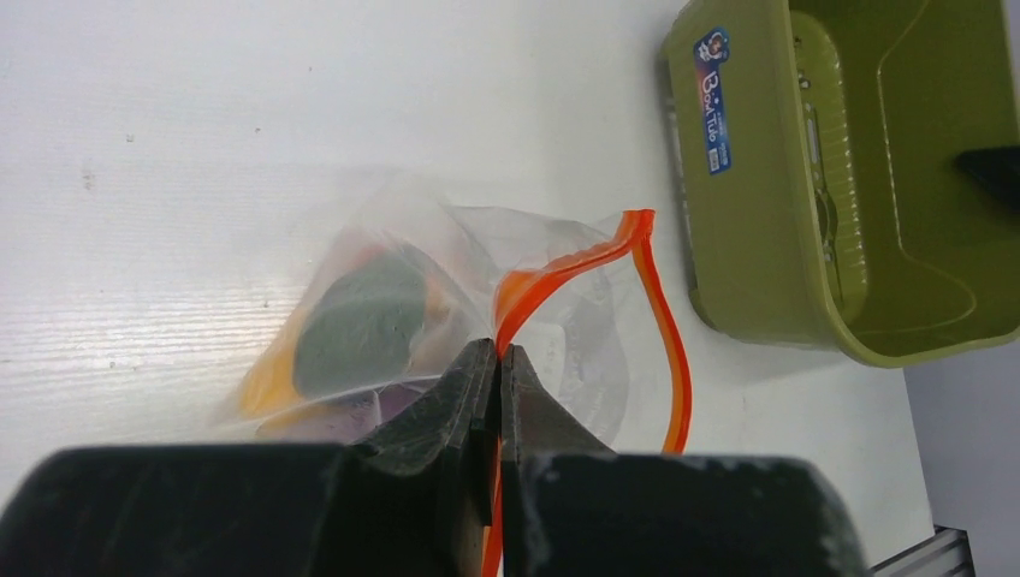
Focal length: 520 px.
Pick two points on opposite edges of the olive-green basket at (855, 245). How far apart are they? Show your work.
Physical size ≈ 28.4 cm
Edges: (685, 183), (974, 183)
Size in the image = 974 - 685 = 289 px
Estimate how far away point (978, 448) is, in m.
0.652
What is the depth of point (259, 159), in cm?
36.7
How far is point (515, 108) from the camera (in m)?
0.468
